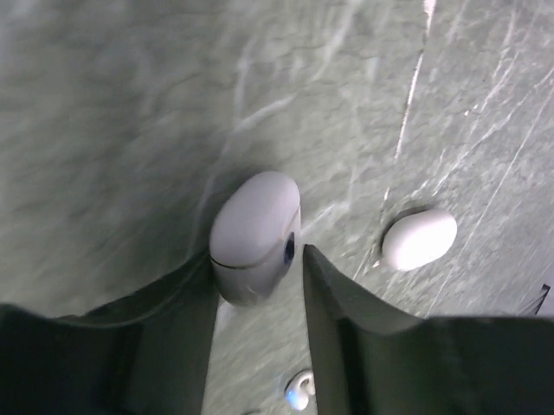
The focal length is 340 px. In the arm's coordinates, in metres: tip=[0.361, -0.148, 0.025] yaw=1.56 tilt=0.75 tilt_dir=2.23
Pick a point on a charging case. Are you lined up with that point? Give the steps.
Charging case: at (254, 237)
Where the gripper would land if lowered straight down: (262, 249)
Error right in the picture ≈ -0.015 m
Error up in the picture ≈ 0.020 m
Picture right, in the arm's axes = (cos(yaw), sin(yaw)) = (cos(1.56), sin(1.56)) = (0.011, 1.000)
Picture up, in the arm's axes = (-sin(yaw), cos(yaw)) = (-1.000, 0.011)
Move = error right × picture right + error up × picture up = -0.015 × (0.011, 1.000) + 0.020 × (-1.000, 0.011) = (-0.020, -0.015) m
Target = tip + move = (0.361, -0.148) + (-0.020, -0.015) = (0.341, -0.163) m
Length of the move = √((-0.020)² + (-0.015)²) = 0.025 m
Lined up (within 0.02 m)? 0.025 ≥ 0.02, so no
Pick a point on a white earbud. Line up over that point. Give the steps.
White earbud: at (300, 389)
Where the gripper would land if lowered straight down: (262, 249)
Error right in the picture ≈ 0.037 m
Error up in the picture ≈ -0.134 m
Picture right, in the arm's axes = (cos(yaw), sin(yaw)) = (cos(1.56), sin(1.56)) = (0.011, 1.000)
Picture up, in the arm's axes = (-sin(yaw), cos(yaw)) = (-1.000, 0.011)
Move = error right × picture right + error up × picture up = 0.037 × (0.011, 1.000) + (-0.134) × (-1.000, 0.011) = (0.134, 0.036) m
Target = tip + move = (0.361, -0.148) + (0.134, 0.036) = (0.495, -0.112) m
Length of the move = √(0.134² + 0.036²) = 0.139 m
Lined up to begin with (within 0.02 m)? 0.139 ≥ 0.02, so no
